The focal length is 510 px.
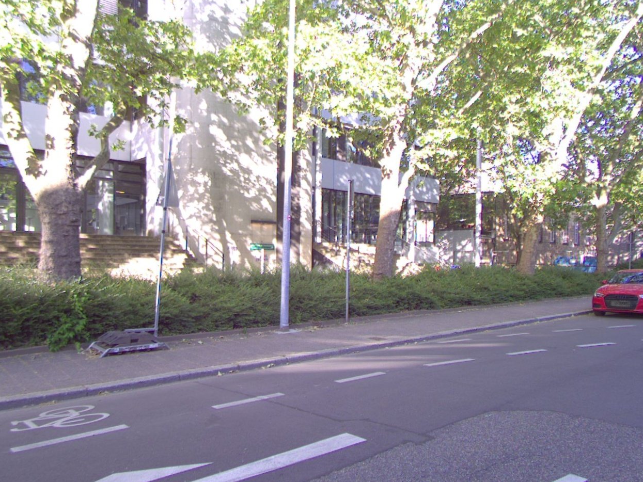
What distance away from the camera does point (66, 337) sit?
7.51 m

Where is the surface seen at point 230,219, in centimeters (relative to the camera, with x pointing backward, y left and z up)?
(-1940, 351, 80)

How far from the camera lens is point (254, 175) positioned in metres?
20.3

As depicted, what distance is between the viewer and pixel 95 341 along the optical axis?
767cm

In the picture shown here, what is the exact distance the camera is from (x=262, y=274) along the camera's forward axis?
12.6 meters

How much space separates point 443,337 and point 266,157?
11956 mm

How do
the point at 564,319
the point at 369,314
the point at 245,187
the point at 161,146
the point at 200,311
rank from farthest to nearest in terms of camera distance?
the point at 245,187 > the point at 161,146 > the point at 564,319 > the point at 369,314 > the point at 200,311

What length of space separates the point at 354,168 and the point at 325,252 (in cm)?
990

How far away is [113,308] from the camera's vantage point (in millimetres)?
8178

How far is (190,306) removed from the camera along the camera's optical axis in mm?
9714

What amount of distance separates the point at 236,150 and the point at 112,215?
6773mm

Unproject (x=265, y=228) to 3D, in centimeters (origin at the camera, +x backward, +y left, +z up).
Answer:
(-2068, 228, 50)

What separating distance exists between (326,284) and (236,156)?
888 cm

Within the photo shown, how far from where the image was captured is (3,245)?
44.8 feet

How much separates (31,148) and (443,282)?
12055 millimetres

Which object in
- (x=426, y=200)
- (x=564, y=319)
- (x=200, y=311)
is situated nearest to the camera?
(x=200, y=311)

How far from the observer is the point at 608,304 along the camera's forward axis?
16.0 metres

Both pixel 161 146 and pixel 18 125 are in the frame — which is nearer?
pixel 18 125

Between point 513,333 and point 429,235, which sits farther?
point 429,235

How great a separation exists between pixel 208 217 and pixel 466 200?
101 feet

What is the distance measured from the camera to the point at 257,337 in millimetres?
9415

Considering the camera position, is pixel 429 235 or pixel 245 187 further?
pixel 429 235

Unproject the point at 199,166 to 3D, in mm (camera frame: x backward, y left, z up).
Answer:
(-18813, 4534, 2662)
